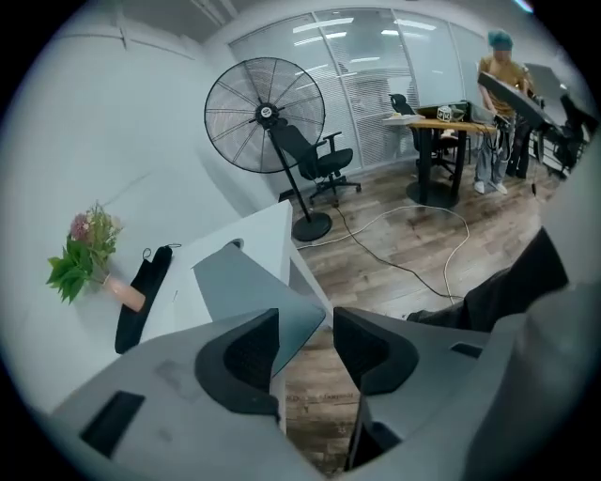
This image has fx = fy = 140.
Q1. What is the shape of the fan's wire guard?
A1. Round

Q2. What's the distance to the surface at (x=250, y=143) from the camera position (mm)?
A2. Around 771mm

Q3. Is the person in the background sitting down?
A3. No

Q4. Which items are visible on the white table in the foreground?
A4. Flowers in a pinkish vase, a black fabric-like item, a flat grey item

